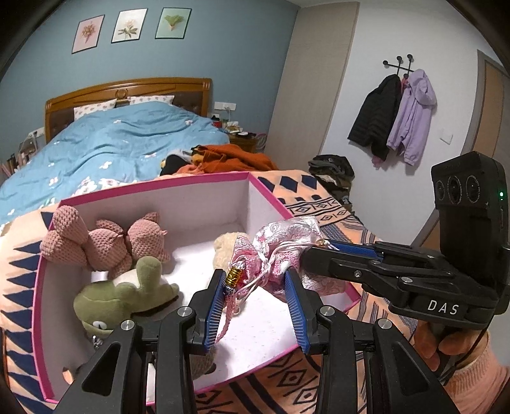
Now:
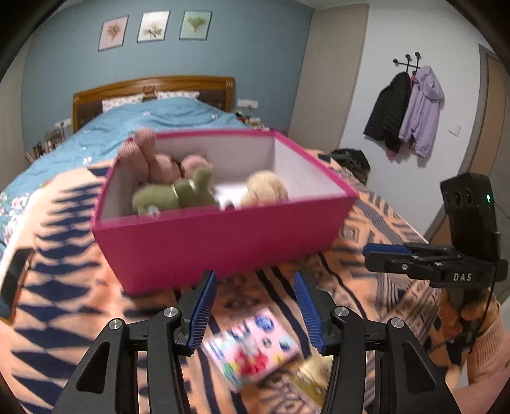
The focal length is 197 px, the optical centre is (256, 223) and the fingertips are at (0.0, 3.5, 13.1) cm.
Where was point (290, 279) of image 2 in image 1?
[268, 386]
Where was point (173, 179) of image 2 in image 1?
[118, 262]
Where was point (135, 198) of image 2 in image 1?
[76, 306]
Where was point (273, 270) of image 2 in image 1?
[248, 378]
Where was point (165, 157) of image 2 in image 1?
[106, 228]
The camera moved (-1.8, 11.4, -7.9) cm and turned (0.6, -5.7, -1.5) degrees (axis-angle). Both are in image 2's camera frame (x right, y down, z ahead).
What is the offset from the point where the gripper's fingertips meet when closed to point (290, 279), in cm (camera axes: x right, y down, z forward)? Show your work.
Match in image 1: (268, 386)
Lens distortion: too large to triangulate
Estimated depth ≈ 24.1 cm
Right of the camera ≈ 4.4 cm
Down from the camera ≈ 7.0 cm
From the fingertips = (right, down, depth) − fingertips = (4.4, 7.0, 24.1) − (0.0, 3.5, 13.1) = (4.4, 3.5, 11.0) cm
Would the fingertips close on that exact spot? no
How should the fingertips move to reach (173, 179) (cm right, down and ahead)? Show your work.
Match in image 1: (118, 262)
Lens distortion: too large to triangulate
Estimated depth ≈ 29.2 cm
Right of the camera ≈ -13.4 cm
Down from the camera ≈ -7.1 cm
From the fingertips = (right, down, depth) − fingertips = (-13.4, -7.1, 29.2) − (0.0, 3.5, 13.1) = (-13.4, -10.6, 16.1) cm
Would the fingertips close on that exact spot? no
